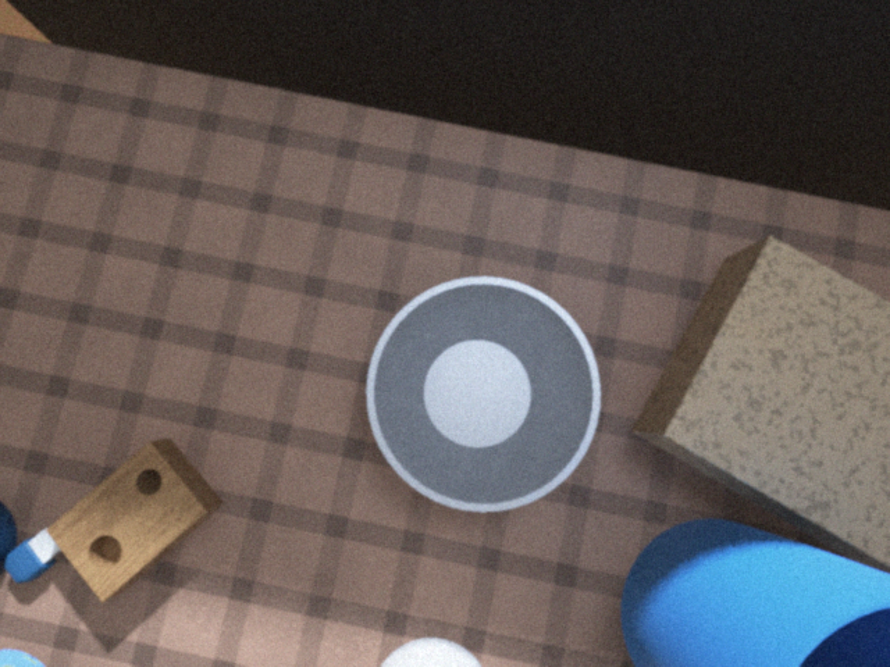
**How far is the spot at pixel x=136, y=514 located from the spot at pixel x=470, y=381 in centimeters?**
21.7

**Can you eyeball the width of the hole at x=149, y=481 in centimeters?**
1.6

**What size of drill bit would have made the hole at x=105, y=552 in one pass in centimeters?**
2.0

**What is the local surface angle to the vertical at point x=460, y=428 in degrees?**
90

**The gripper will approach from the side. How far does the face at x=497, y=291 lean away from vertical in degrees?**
19

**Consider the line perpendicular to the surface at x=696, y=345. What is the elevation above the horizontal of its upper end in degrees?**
0

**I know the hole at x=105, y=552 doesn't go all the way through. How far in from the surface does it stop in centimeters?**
1.4

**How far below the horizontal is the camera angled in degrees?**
83

